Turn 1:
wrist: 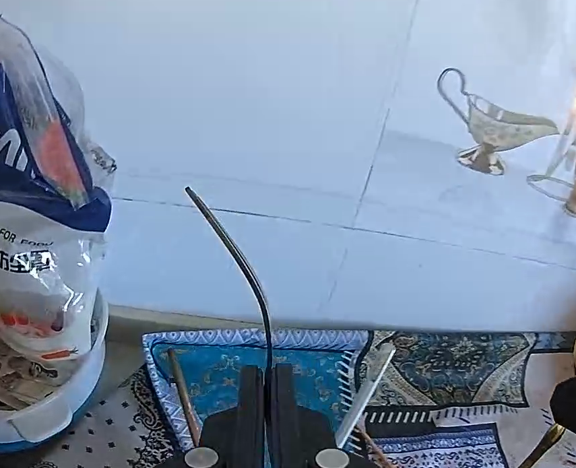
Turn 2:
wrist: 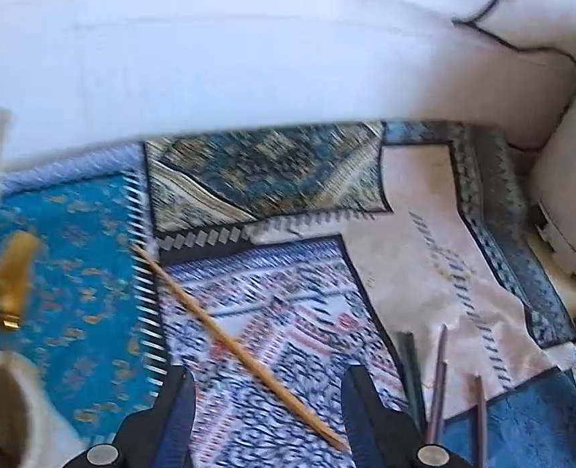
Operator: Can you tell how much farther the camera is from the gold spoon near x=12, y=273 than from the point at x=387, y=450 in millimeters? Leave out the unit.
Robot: 77
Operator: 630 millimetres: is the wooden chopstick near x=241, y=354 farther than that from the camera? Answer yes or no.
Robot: No
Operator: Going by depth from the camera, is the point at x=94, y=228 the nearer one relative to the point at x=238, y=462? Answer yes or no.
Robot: No
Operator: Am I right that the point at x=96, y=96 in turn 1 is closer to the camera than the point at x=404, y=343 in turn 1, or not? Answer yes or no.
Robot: Yes
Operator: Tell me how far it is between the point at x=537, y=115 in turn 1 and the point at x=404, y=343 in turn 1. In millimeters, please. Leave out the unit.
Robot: 270
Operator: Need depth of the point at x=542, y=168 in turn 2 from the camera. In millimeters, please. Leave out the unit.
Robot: 452
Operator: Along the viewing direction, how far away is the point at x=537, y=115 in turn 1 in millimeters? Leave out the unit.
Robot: 306
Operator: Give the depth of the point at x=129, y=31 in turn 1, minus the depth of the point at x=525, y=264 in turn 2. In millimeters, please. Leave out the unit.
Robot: -164
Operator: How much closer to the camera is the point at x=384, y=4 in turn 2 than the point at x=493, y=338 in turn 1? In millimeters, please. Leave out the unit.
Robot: 125
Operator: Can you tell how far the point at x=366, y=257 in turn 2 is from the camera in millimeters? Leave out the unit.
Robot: 380
